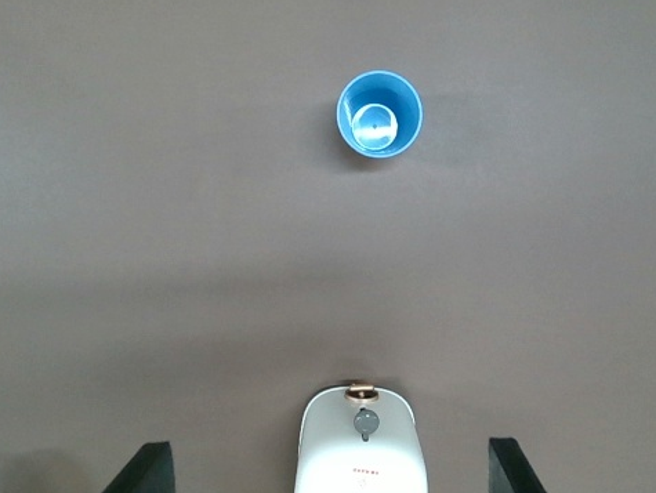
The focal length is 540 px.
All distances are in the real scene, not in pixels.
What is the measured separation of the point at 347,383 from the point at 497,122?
0.360 meters

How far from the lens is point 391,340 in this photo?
2.114ft

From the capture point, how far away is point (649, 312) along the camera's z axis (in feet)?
2.047

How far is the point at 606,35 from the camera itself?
59.0 cm

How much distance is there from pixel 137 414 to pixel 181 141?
338mm

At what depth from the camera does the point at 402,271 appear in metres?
0.634

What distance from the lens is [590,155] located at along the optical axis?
60.7 centimetres

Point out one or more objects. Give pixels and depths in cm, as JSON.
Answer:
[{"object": "white toaster", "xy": [359, 479], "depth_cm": 49.1}]

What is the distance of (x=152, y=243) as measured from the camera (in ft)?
2.119

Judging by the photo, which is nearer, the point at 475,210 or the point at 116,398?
the point at 475,210

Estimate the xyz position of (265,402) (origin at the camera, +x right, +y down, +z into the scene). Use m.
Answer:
(-0.075, 0.192, 0.662)

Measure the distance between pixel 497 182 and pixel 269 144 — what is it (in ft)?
0.885

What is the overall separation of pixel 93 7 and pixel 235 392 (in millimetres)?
473

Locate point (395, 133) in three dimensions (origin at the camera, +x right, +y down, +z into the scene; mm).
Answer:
(77, -127, 598)

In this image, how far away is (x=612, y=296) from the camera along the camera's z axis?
624 mm

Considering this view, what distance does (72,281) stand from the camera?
656mm

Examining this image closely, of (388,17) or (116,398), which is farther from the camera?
(116,398)
